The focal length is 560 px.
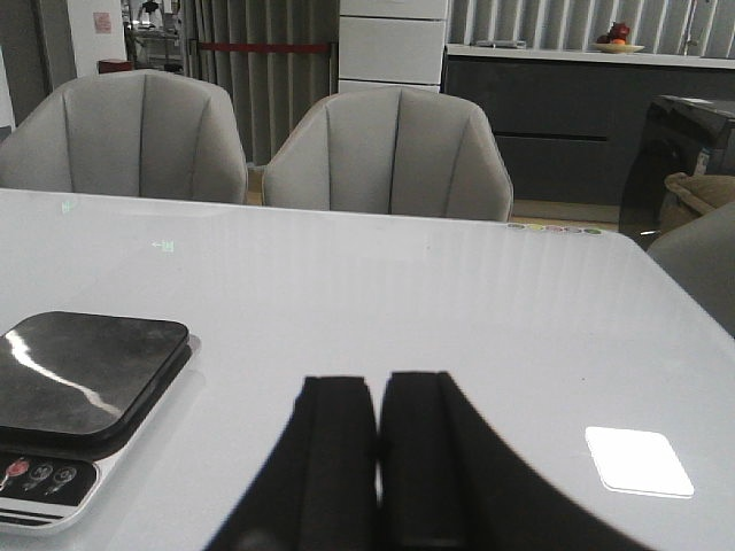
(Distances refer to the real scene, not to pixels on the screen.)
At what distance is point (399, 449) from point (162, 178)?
1199mm

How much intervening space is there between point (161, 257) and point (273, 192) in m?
0.43

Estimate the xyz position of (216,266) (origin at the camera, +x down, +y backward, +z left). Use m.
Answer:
(0.006, -0.672, 0.175)

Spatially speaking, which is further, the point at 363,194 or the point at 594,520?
the point at 363,194

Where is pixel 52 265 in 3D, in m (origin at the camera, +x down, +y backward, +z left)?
(0.004, -0.656, 0.359)

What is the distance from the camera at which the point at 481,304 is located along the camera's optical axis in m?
0.61

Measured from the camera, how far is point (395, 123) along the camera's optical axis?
117.8 centimetres

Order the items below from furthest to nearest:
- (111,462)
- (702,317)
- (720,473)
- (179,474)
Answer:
(702,317), (720,473), (179,474), (111,462)

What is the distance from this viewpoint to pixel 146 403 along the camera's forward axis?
1.236 ft

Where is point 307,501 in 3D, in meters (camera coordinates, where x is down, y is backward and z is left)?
(0.033, -0.078, 0.008)

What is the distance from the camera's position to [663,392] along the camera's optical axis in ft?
1.55

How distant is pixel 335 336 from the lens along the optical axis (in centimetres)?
53.1

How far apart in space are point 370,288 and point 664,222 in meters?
1.35

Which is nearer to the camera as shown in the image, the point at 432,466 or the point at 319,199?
the point at 432,466

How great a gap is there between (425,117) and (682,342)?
0.72 meters

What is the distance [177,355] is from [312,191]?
0.75 m

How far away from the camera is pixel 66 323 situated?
457 millimetres

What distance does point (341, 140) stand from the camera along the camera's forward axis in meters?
1.16

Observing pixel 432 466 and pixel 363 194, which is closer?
pixel 432 466

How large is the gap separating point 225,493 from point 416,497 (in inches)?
11.86

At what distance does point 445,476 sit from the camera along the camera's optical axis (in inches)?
3.46

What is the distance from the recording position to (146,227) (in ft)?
2.58

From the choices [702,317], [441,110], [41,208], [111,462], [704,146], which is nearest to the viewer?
[111,462]
